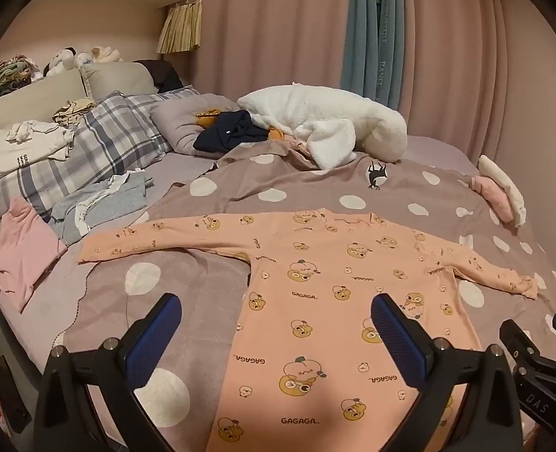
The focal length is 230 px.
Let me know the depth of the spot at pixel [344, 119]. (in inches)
Seen from the camera, the spot at pixel [344, 119] lies at a depth of 22.9in.

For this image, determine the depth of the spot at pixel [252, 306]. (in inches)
The range from the camera to the spot at pixel [252, 306] is 10.2in.

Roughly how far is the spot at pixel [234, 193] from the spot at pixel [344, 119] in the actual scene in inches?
Straight-line distance, the spot at pixel [234, 193] to the spot at pixel [344, 119]: 15.0in.

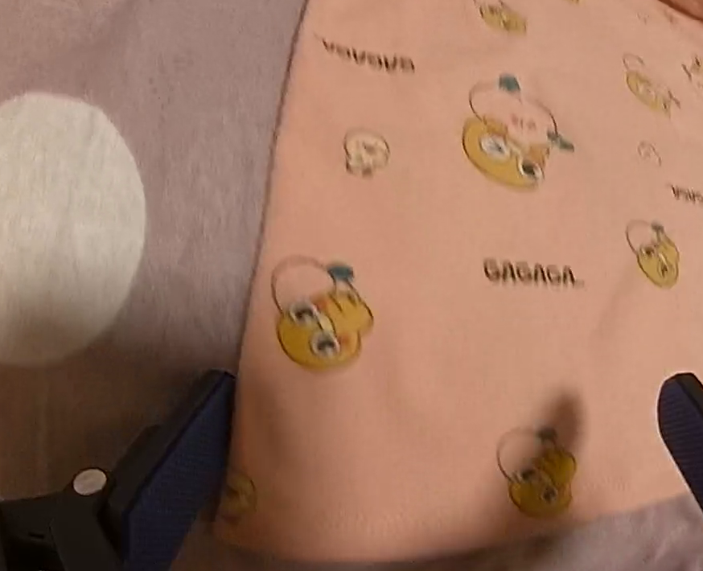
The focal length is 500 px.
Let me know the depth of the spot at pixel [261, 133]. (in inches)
Seen from the camera, the spot at pixel [261, 133] lies at a depth of 4.9in.

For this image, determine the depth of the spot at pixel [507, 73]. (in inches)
The range from the camera to the spot at pixel [507, 73] is 6.1in.

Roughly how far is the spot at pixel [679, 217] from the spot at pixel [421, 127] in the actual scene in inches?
Straight-line distance, the spot at pixel [679, 217] to the spot at pixel [421, 127]: 4.3in.

